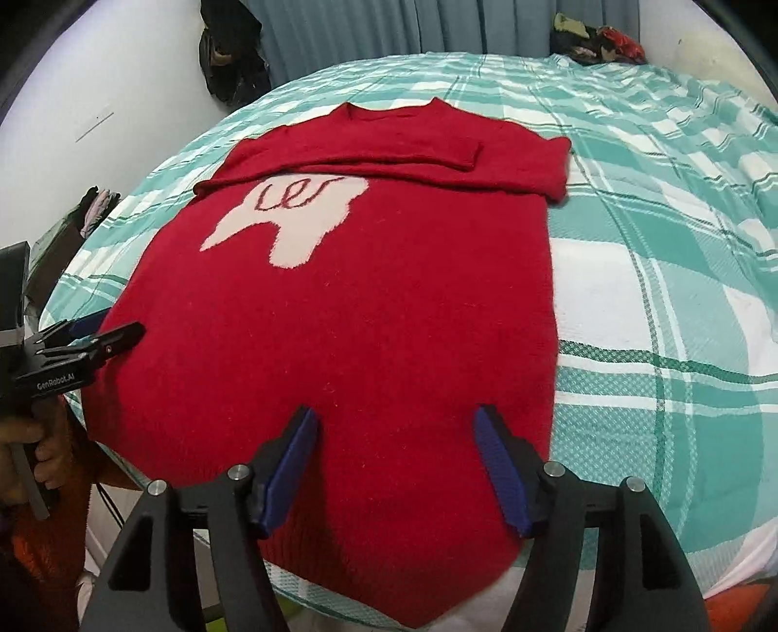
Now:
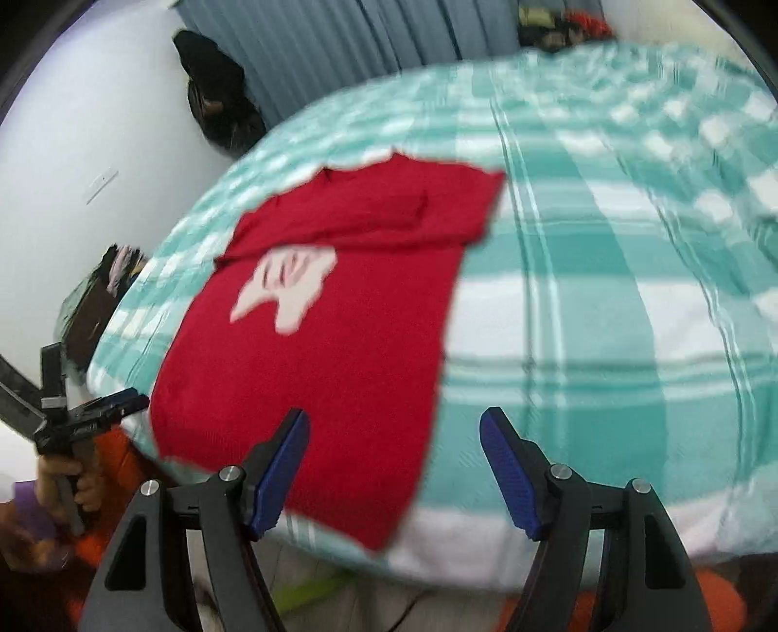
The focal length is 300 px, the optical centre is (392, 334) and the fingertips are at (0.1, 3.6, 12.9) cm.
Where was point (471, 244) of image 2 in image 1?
[550, 200]
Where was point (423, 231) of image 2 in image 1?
[487, 174]
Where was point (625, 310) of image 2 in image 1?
[719, 310]
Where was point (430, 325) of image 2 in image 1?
[528, 278]
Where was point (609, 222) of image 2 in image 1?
[681, 214]
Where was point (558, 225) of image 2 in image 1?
[635, 203]
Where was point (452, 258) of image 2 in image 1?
[535, 206]
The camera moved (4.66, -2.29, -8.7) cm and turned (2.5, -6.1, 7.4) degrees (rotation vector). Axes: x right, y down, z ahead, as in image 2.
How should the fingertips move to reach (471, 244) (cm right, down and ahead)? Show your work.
Same point in image 1: (550, 200)
Lens distortion: too large to triangulate
Depth by eye ≈ 25.3 cm
Right of the camera ≈ 7.1 cm
Down from the camera ≈ -8.0 cm
Offset = (right, down, depth) − fingertips = (7.1, -8.0, 25.3) − (0.1, 3.6, 12.9) = (7.0, -11.6, 12.4) cm
If I closed now, would that point be between the fingertips? no
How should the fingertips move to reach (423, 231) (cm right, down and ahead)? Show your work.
Same point in image 1: (487, 174)
Lens distortion: too large to triangulate
Depth by eye ≈ 28.1 cm
Right of the camera ≈ 3.0 cm
Down from the camera ≈ -10.1 cm
Offset = (right, down, depth) − fingertips = (3.0, -10.1, 28.1) − (0.1, 3.6, 12.9) = (2.9, -13.7, 15.2) cm
If I closed now, would that point be between the fingertips? no
